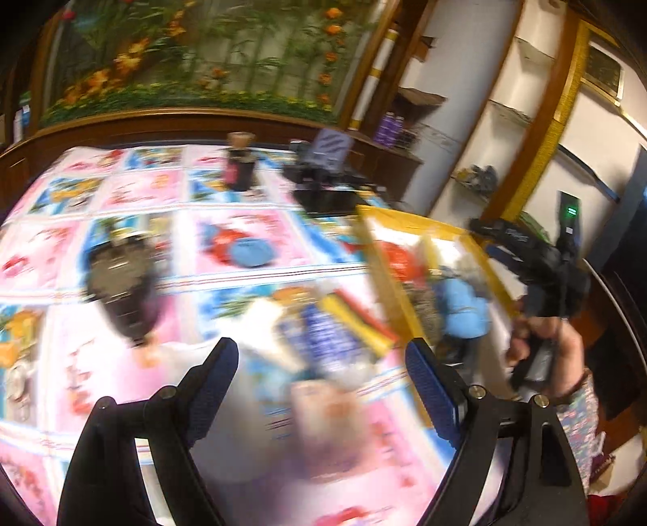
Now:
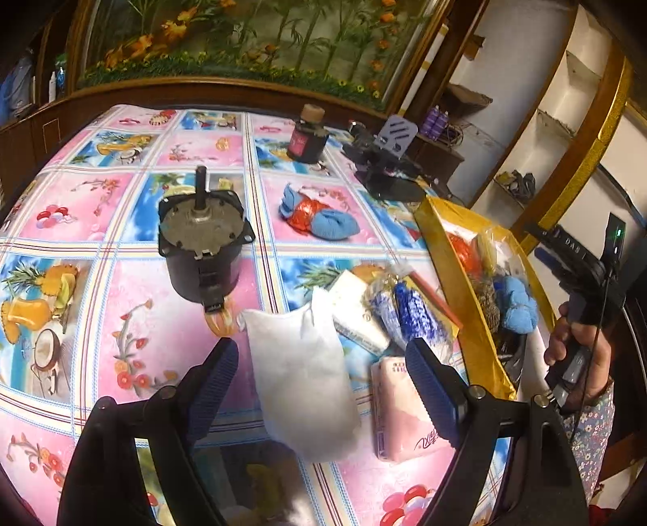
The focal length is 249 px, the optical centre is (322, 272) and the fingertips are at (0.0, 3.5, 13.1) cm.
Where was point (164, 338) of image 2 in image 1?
[103, 371]
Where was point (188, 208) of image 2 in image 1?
[109, 256]
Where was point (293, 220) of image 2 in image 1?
[215, 252]
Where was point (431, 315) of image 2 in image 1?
[345, 334]
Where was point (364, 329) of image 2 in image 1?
[280, 353]
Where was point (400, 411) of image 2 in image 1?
[318, 434]
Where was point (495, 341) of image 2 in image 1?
[439, 350]
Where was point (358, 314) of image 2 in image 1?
[269, 340]
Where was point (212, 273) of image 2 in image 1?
[130, 313]
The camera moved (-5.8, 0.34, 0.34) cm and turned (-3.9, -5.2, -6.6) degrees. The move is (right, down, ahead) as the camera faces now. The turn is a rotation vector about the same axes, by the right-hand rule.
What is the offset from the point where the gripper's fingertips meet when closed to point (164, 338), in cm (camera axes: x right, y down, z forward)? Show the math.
Match in image 1: (103, 371)
Lens distortion: too large to triangulate
Depth by eye ≈ 14.2 cm
Right of the camera ≈ -10.9 cm
Down from the camera ≈ 4.6 cm
Offset = (right, down, depth) − fingertips = (-10.9, 4.6, 14.2) − (0.0, 3.5, 13.1) = (-10.9, 1.1, 1.1) cm
Between the fingers? no
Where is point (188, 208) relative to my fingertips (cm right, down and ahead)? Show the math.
Match in image 1: (109, 256)
Lens distortion: too large to triangulate
Depth by eye ≈ 15.0 cm
Right of the camera ≈ -9.2 cm
Down from the camera ≈ -4.4 cm
Offset = (right, down, depth) − fingertips = (-9.2, -4.4, 15.0) − (0.0, 3.5, 13.1) = (-9.2, -7.9, 1.9) cm
Between the fingers? no
